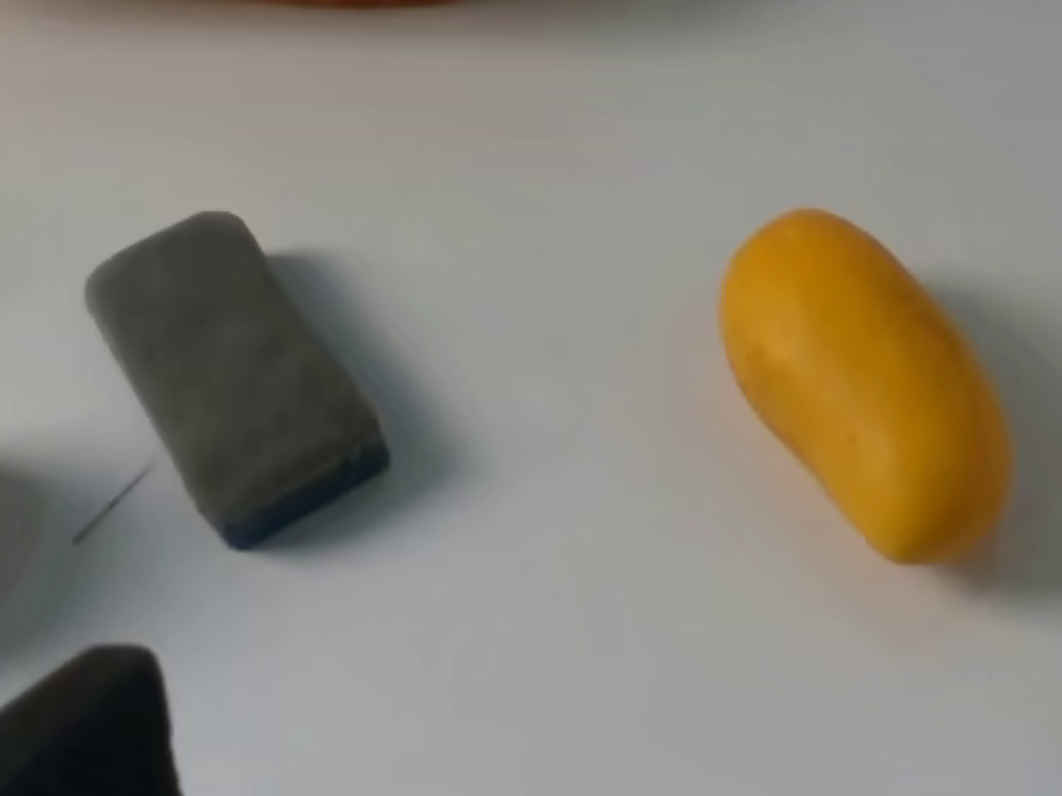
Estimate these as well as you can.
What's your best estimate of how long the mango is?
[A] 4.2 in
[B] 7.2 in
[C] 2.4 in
A
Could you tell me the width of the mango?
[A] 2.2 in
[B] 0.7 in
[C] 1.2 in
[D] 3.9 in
A
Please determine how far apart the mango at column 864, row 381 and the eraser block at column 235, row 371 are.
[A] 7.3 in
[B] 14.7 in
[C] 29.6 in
A
